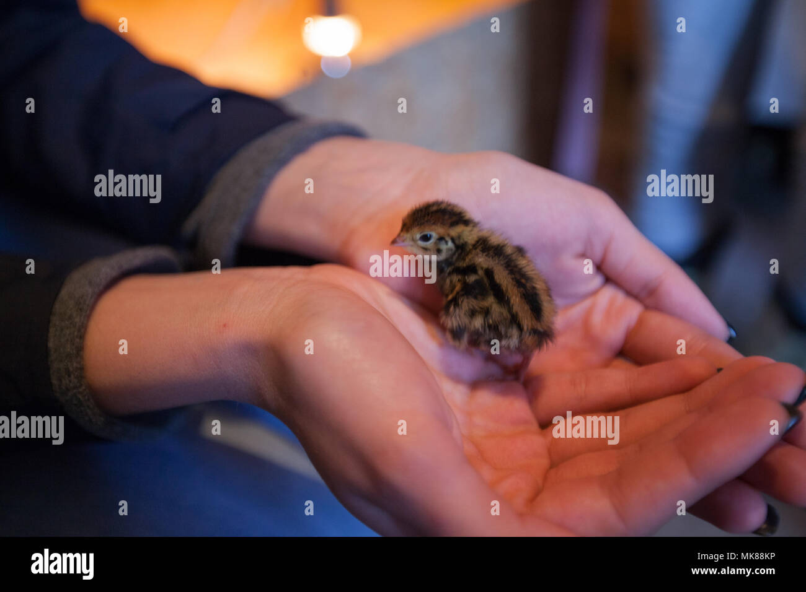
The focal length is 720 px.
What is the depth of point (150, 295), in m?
0.250
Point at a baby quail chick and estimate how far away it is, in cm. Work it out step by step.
Position in the image: (480, 280)
Opposite edges: (414, 208), (540, 346)
Size in the image = √((540 - 414)² + (346 - 208)²) = 187 px
Real size ≈ 6.6 cm
Depth = focal length · real size / size in the image = 720 · 6.6 / 187 = 25.4 cm
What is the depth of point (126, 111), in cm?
30.1
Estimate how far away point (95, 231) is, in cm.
32.0
